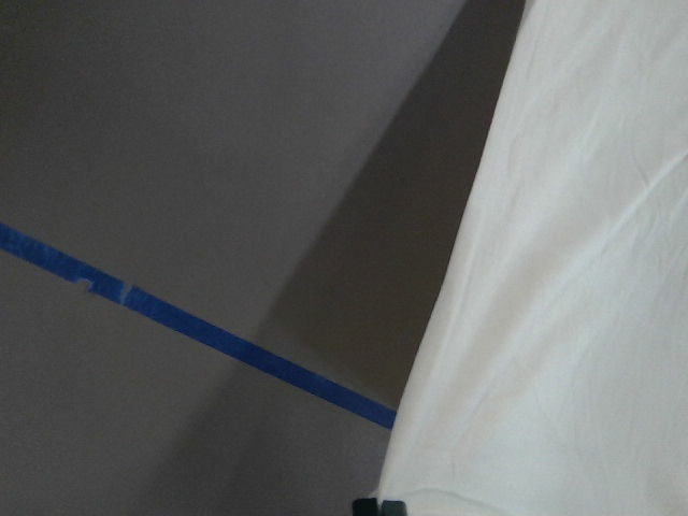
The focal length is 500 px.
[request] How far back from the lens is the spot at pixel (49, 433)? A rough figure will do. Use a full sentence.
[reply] From the viewpoint of this photo, the spot at pixel (49, 433) is 0.22 m away.
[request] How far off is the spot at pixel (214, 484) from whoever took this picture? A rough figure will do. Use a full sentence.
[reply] The scene depth at the spot at pixel (214, 484) is 0.23 m.
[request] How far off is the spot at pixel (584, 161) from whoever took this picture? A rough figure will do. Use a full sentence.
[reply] The distance between the camera and the spot at pixel (584, 161) comes out to 0.25 m.
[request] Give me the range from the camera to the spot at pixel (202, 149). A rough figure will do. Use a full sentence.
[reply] As far as I can tell, the spot at pixel (202, 149) is 0.22 m from the camera.
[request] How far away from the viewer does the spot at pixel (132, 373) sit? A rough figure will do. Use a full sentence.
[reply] The spot at pixel (132, 373) sits 0.22 m from the camera.
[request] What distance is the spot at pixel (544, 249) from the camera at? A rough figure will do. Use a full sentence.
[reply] Seen from the camera, the spot at pixel (544, 249) lies at a depth of 0.25 m.
